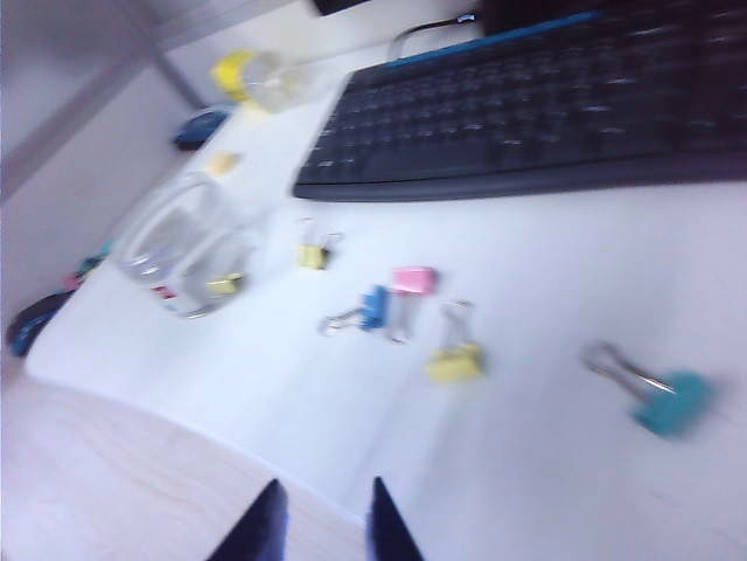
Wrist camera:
(1) If this image had been mistakenly mirrored left-to-right, on which side of the yellow clip at (227, 285) would the pink clip at (411, 279) appear, right or left?
Solution: left
(2) To protect a centred gripper from the yellow clip at (227, 285), on which side should a bumper pad go, left or right?
Solution: left
